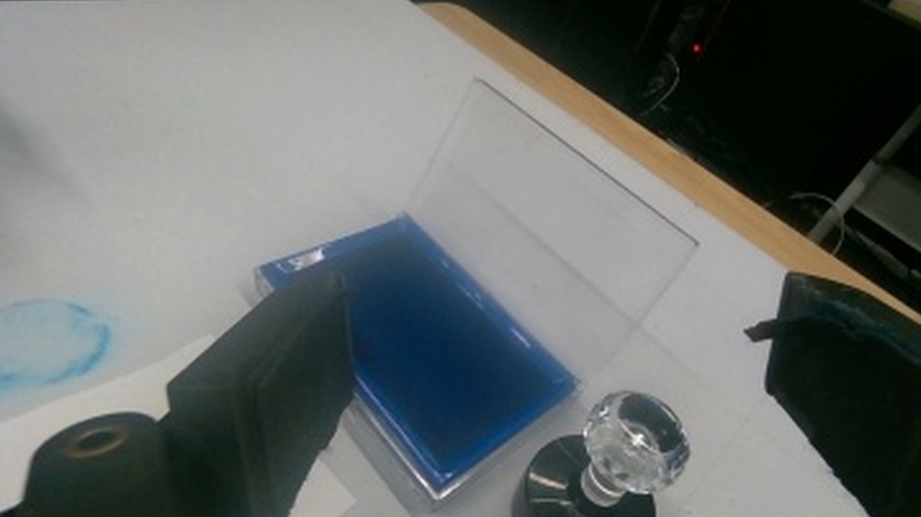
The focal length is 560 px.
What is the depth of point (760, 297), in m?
0.371
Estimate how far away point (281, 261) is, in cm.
25.9
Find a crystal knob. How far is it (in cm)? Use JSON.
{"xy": [636, 435], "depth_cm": 18.0}
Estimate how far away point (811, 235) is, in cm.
158.6
